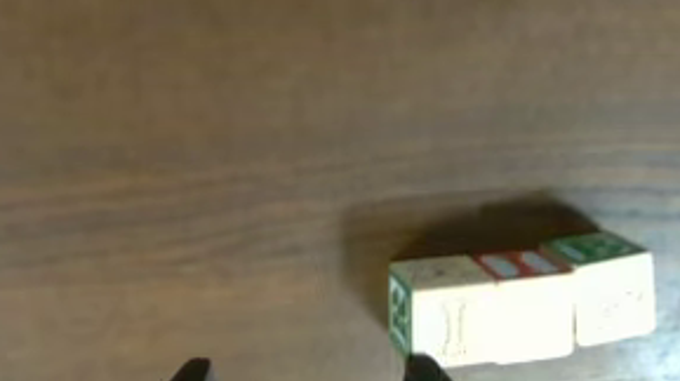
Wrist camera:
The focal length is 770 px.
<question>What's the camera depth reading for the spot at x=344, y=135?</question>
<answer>27.7cm</answer>
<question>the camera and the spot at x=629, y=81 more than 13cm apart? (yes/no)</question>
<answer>Yes</answer>
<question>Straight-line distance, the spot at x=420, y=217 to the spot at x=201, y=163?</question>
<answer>8.4cm</answer>
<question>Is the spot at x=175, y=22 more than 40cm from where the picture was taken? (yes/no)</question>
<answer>No</answer>
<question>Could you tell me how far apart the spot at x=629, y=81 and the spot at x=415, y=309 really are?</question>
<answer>12.4cm</answer>
